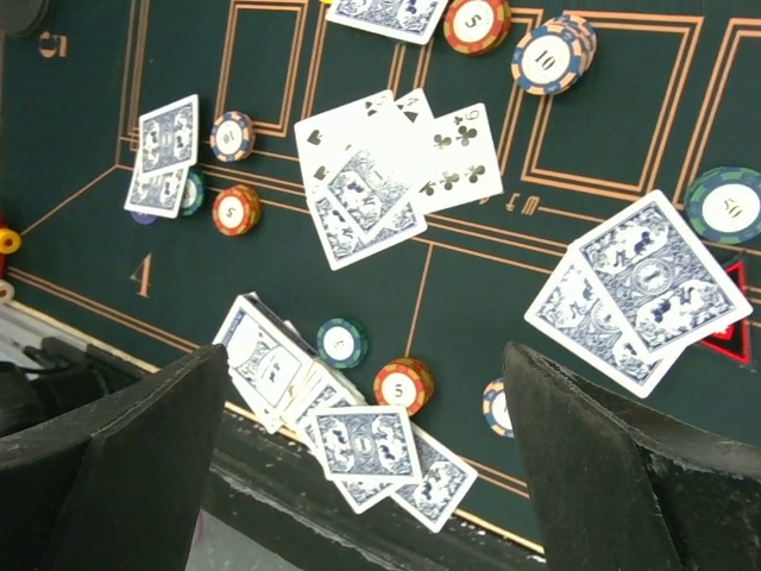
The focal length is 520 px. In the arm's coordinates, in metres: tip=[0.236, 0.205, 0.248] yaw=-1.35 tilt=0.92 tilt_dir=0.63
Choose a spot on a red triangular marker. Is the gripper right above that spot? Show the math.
Red triangular marker: at (729, 342)
Going straight down, the gripper lands at: (518, 331)
Offset right in the picture ≈ 0.120 m
Offset up in the picture ≈ -0.003 m
Picture right, in the arm's axes = (cos(yaw), sin(yaw)) = (cos(-1.35), sin(-1.35)) = (0.219, -0.976)
Picture up, in the arm's axes = (-sin(yaw), cos(yaw)) = (0.976, 0.219)
Move = offset right · picture right + offset up · picture up = 0.120 · (0.219, -0.976) + (-0.003) · (0.976, 0.219) = (0.023, -0.118) m
Goal = tip + move = (0.236, 0.205) + (0.023, -0.118) = (0.259, 0.087) m
Distance to move = √(0.023² + (-0.118)²) = 0.120 m
Lined up (within 0.02 m)? 0.120 ≥ 0.02, so no
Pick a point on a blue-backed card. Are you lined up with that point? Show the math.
Blue-backed card: at (365, 446)
Going straight down, the gripper lands at: (518, 331)
Offset right in the picture ≈ -0.116 m
Offset up in the picture ≈ -0.094 m
Picture right, in the arm's axes = (cos(yaw), sin(yaw)) = (cos(-1.35), sin(-1.35)) = (0.219, -0.976)
Picture up, in the arm's axes = (-sin(yaw), cos(yaw)) = (0.976, 0.219)
Move = offset right · picture right + offset up · picture up = -0.116 · (0.219, -0.976) + (-0.094) · (0.976, 0.219) = (-0.117, 0.093) m
Goal = tip + move = (0.236, 0.205) + (-0.117, 0.093) = (0.119, 0.298) m
Distance to move = √((-0.117)² + 0.093²) = 0.149 m
Lined up (within 0.02 m)? 0.149 ≥ 0.02, so no
